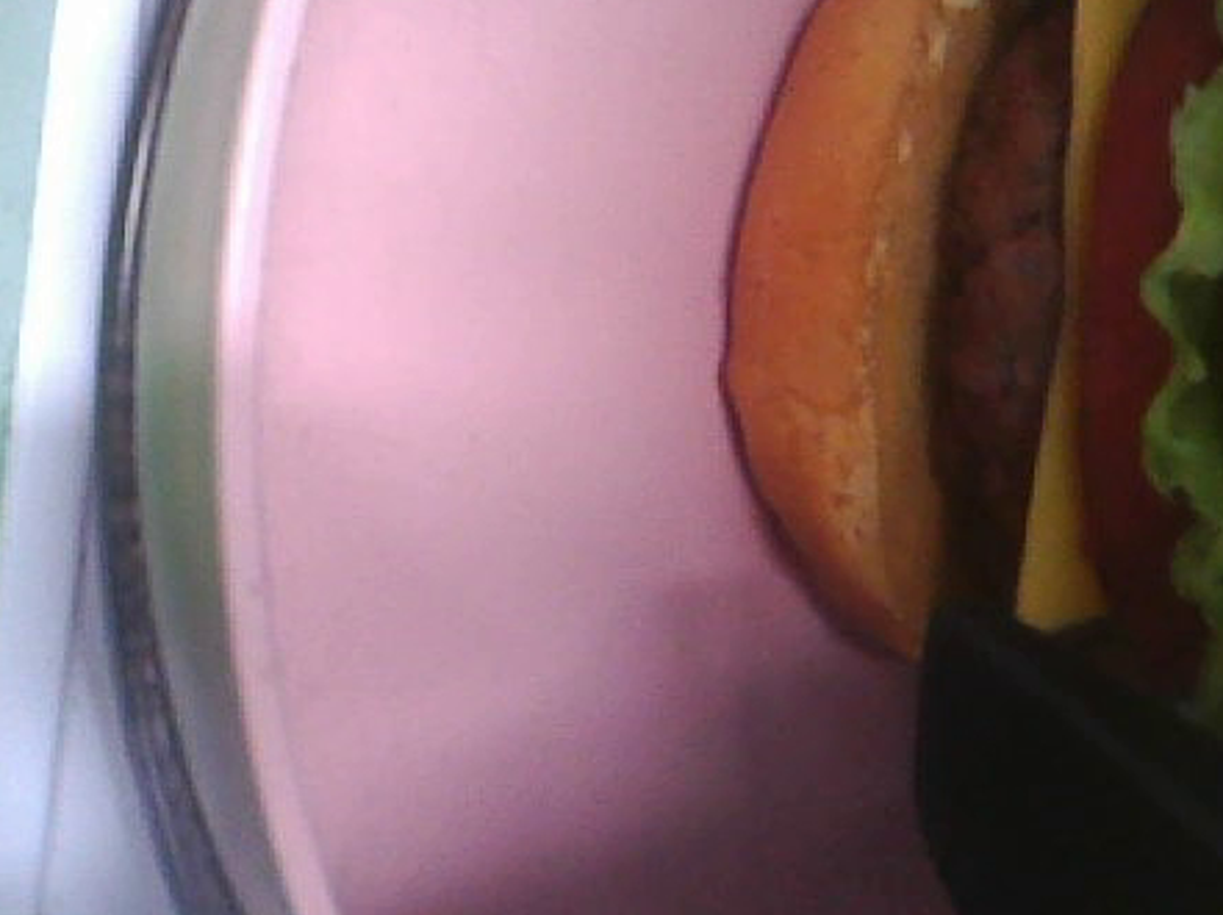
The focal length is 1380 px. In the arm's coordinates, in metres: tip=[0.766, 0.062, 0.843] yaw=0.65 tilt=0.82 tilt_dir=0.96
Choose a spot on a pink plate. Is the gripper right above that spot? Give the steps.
Pink plate: at (503, 436)
Spot straight below the gripper: (222, 642)
Offset right in the picture ≈ 0.039 m
Offset up in the picture ≈ 0.016 m
Picture right, in the arm's axes = (cos(yaw), sin(yaw)) = (cos(0.65), sin(0.65)) = (0.796, 0.605)
Picture up, in the arm's axes = (-sin(yaw), cos(yaw)) = (-0.605, 0.796)
Move = offset right * picture right + offset up * picture up = 0.039 * (0.796, 0.605) + 0.016 * (-0.605, 0.796) = (0.021, 0.036) m
New position = tip + move = (0.766, 0.062) + (0.021, 0.036) = (0.787, 0.098) m
Distance to move = sqrt(0.021^2 + 0.036^2) = 0.042 m
Lined up (within 0.02 m)? 0.042 >= 0.02, so no
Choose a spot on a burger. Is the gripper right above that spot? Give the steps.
Burger: at (1002, 298)
Spot straight below the gripper: (222, 642)
Offset right in the picture ≈ 0.080 m
Offset up in the picture ≈ 0.032 m
Picture right, in the arm's axes = (cos(yaw), sin(yaw)) = (cos(0.65), sin(0.65)) = (0.796, 0.605)
Picture up, in the arm's axes = (-sin(yaw), cos(yaw)) = (-0.605, 0.796)
Move = offset right * picture right + offset up * picture up = 0.080 * (0.796, 0.605) + 0.032 * (-0.605, 0.796) = (0.044, 0.074) m
New position = tip + move = (0.766, 0.062) + (0.044, 0.074) = (0.810, 0.136) m
Distance to move = sqrt(0.044^2 + 0.074^2) = 0.086 m
Lined up (within 0.02 m)? 0.086 >= 0.02, so no
